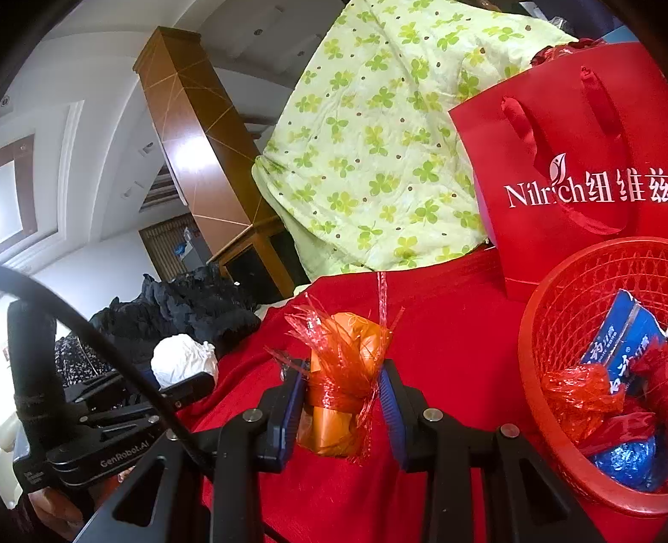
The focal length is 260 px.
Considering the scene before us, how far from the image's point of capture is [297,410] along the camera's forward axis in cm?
8.7

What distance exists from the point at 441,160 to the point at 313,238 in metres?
0.693

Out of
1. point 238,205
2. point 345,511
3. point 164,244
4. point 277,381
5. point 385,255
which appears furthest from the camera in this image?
point 164,244

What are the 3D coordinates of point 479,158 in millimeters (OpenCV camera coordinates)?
(214, -174, 322)

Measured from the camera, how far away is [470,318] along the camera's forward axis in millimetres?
410

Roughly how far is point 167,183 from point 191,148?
318.0cm

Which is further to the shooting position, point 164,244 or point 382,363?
point 164,244

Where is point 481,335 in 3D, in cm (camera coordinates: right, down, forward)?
(23.0, 9.5, 35.3)

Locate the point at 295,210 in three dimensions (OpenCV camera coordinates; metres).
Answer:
(-0.174, -0.279, 1.170)

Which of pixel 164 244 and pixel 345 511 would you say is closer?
pixel 345 511

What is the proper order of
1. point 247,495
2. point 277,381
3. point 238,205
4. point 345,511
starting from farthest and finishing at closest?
1. point 238,205
2. point 277,381
3. point 345,511
4. point 247,495

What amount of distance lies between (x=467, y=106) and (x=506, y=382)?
0.373m

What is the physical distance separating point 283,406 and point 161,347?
0.154 m

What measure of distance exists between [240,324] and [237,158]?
0.904 meters

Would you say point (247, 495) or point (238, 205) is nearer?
point (247, 495)

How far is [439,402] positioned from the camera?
28.1cm

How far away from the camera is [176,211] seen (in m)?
4.340

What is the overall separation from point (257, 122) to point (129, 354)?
3874mm

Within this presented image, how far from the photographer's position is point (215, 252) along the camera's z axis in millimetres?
1353

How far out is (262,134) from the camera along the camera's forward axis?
370.0 centimetres

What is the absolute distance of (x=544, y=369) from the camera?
14.1cm

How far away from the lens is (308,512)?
0.203 m

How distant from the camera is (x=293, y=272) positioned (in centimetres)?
130.7
